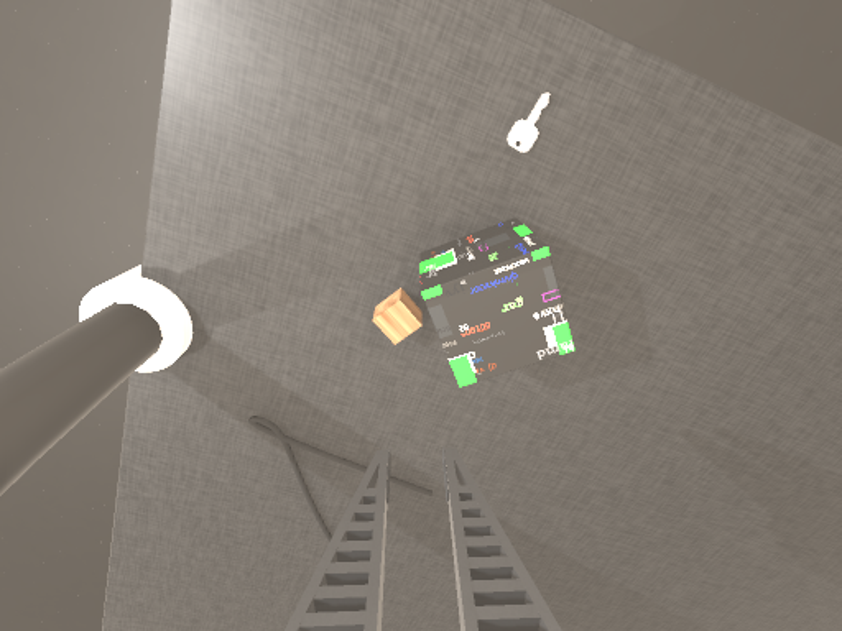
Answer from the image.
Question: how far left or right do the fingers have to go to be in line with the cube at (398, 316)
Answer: Left: 0.5 inches.

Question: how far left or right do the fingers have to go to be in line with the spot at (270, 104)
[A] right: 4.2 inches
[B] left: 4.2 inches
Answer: B

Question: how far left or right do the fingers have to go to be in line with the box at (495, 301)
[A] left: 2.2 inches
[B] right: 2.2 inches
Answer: B

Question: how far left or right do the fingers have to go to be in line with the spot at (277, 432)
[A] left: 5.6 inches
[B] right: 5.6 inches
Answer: A

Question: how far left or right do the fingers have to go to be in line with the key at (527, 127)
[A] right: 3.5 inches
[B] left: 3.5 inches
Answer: A

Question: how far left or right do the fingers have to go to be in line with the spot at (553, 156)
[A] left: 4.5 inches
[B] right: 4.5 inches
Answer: B

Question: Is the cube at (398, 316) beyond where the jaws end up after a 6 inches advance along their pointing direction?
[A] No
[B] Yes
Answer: B

